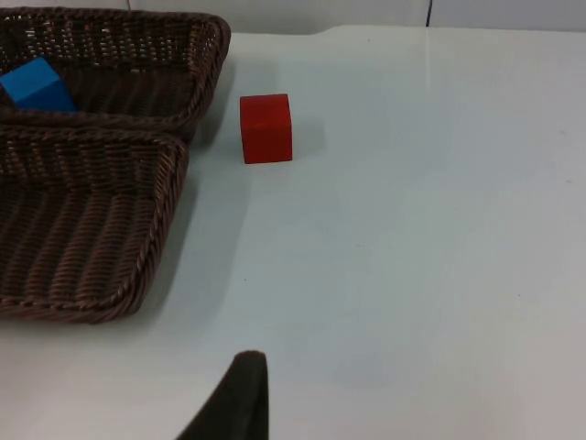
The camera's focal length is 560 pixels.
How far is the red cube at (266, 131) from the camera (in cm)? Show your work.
True size ≈ 6.6 cm
Opposite edges: (264, 95), (268, 162)
Size in the image = √((268 − 264)² + (162 − 95)²) = 67 px
Depth = focal length × true size / size in the image = 560 × 6.6 / 67 = 55.2 cm
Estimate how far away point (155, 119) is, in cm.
51.8
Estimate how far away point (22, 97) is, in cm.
54.8
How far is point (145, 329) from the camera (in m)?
0.45
